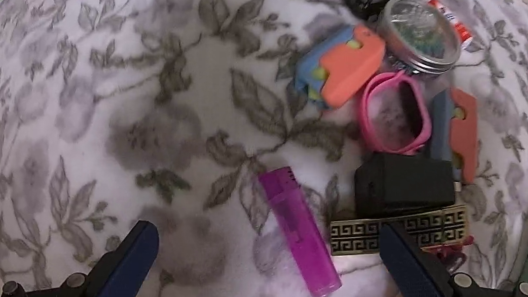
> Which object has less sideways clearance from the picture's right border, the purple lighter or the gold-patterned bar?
The gold-patterned bar
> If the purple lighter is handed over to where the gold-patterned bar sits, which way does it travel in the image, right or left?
Right
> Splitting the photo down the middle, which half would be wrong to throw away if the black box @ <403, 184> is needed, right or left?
Right
